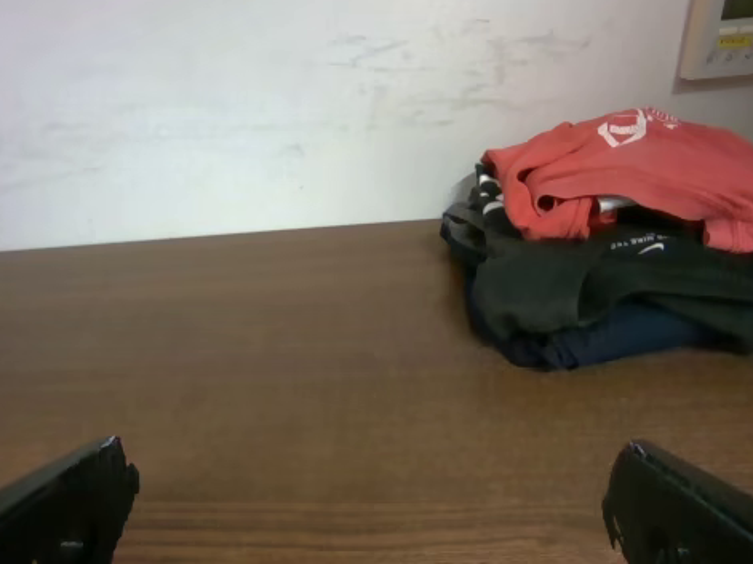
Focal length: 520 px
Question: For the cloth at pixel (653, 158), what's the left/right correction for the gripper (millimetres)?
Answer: 209 to the right

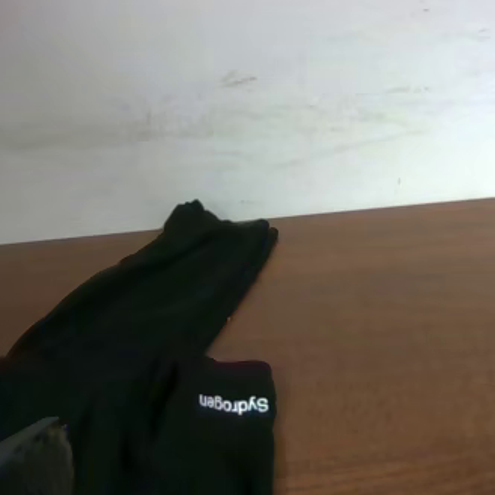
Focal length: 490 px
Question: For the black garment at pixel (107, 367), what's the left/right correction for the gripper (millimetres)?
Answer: 148 to the left

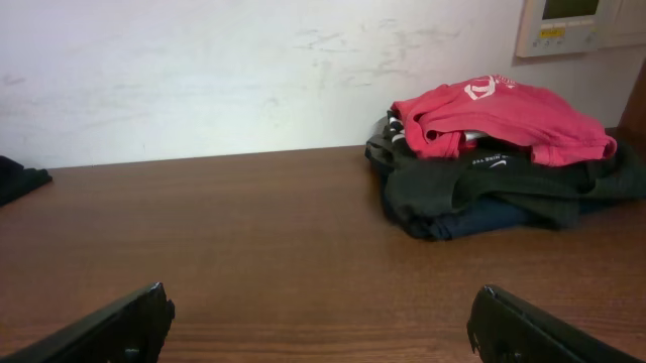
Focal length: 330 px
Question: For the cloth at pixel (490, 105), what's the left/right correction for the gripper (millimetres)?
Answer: 201 to the right

